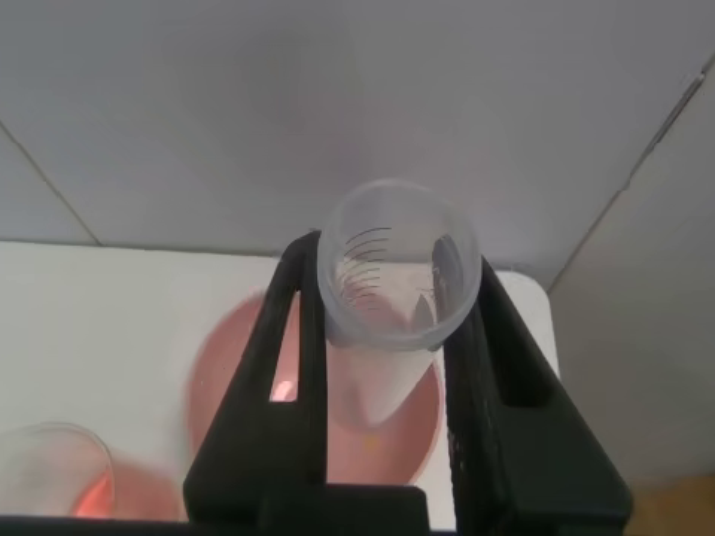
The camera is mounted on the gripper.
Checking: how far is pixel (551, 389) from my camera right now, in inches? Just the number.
3.2
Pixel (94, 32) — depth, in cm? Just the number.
23.9
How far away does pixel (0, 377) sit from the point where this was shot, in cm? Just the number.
35.5
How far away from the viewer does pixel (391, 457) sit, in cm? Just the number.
30.9
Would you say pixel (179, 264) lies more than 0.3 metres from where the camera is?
Yes.
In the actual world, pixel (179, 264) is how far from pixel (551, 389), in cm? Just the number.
37.7
